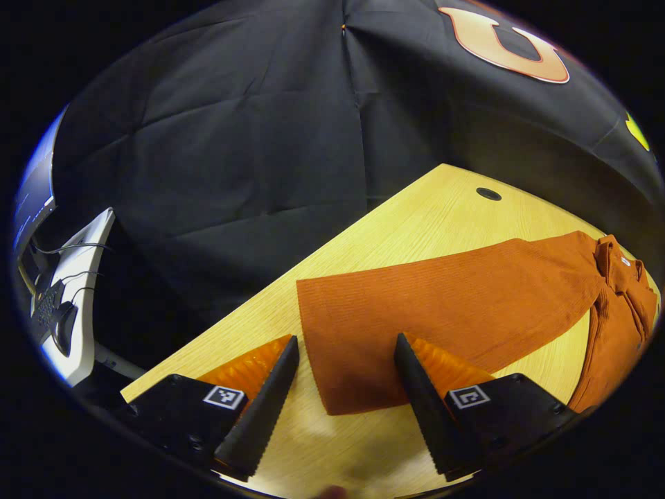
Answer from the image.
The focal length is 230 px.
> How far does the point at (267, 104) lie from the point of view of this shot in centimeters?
That's 40.1 centimeters.
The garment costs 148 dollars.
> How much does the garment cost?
148 dollars
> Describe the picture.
A two-fingered gripper is held over a rust-orange garment lying on a light wooden table, with black cloth hanging behind it.
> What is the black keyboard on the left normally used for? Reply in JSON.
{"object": "keyboard", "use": "typing on a computer"}
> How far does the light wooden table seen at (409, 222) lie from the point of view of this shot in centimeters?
About 27.6 centimeters from the camera.
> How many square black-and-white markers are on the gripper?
There are two square markers on the gripper.
